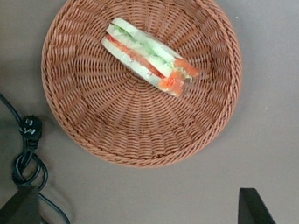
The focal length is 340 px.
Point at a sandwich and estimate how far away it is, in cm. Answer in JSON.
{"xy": [149, 56], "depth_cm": 43.3}
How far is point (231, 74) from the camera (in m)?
0.49
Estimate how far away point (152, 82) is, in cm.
42.7
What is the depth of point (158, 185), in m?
0.60
